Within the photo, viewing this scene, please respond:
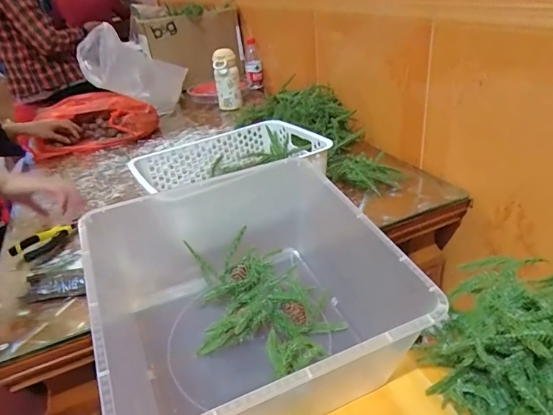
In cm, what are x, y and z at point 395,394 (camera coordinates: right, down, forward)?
(12.8, 20.1, 44.7)

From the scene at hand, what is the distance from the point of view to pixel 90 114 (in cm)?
128.5

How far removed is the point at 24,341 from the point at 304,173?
0.434 m

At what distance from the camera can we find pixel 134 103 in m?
1.344

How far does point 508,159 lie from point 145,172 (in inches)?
25.36

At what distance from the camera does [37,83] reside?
2142 mm

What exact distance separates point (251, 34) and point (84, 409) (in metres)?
1.458

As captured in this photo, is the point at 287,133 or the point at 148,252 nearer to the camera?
the point at 148,252

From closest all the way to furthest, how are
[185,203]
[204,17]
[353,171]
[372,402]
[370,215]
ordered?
1. [372,402]
2. [185,203]
3. [370,215]
4. [353,171]
5. [204,17]

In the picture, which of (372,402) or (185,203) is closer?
(372,402)

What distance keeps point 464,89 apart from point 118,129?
955 millimetres

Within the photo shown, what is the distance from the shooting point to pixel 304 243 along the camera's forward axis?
2.285 ft

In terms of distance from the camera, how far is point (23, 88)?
221.4 centimetres

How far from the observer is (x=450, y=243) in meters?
0.828

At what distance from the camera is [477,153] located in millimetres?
763

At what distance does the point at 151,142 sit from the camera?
1.206 m

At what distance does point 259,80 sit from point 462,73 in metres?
1.084

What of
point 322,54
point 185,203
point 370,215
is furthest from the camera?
point 322,54

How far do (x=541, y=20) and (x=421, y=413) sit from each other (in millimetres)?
535

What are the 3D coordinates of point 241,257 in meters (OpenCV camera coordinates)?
(-0.051, 0.073, 0.603)

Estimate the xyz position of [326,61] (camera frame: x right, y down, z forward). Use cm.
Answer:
(13.4, -39.4, 112.4)

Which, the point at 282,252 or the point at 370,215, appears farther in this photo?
the point at 370,215

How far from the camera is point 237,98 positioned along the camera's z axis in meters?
1.437
